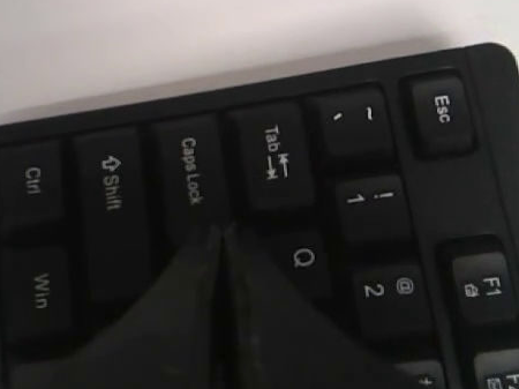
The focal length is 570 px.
How much space is there between your fingertips and the keyboard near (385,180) in inches?
=> 1.7 in.
